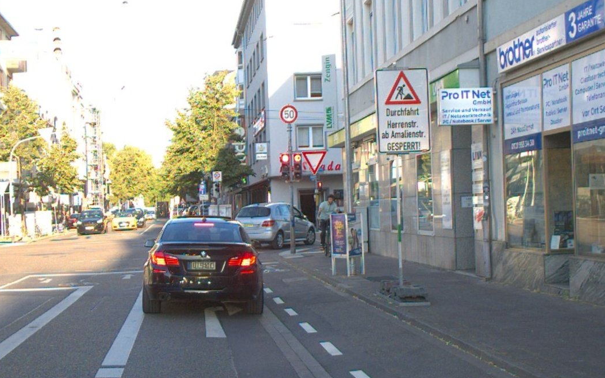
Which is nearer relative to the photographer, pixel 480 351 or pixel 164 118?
pixel 480 351

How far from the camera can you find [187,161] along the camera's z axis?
207ft

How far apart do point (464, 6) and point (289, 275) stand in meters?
7.02

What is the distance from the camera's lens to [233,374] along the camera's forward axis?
9005 millimetres

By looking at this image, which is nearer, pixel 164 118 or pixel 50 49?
pixel 50 49

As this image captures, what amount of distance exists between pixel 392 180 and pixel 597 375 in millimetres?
17281

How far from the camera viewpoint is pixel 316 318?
44.0 feet

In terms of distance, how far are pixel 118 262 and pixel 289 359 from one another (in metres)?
18.9

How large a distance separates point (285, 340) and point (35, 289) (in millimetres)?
9109

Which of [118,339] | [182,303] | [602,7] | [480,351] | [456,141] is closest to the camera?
[480,351]

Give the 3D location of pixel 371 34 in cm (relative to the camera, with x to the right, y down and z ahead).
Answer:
(202, -436, 2777)

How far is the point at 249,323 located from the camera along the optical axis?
1341 centimetres

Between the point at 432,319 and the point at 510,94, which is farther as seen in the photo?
the point at 510,94

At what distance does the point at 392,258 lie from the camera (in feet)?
80.2

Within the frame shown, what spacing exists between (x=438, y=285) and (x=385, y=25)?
10.4 meters

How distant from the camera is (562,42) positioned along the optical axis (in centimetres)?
1341

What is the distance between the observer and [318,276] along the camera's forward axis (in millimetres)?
20607

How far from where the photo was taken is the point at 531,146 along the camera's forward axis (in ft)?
49.6

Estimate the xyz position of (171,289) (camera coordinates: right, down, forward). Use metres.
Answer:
(-1.90, 1.38, 13.34)

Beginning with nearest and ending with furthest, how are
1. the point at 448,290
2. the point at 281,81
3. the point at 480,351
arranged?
the point at 480,351, the point at 448,290, the point at 281,81

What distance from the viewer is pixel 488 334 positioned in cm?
1032

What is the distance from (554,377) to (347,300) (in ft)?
26.0

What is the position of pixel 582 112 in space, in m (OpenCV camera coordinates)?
(3.88, -1.01, 13.18)
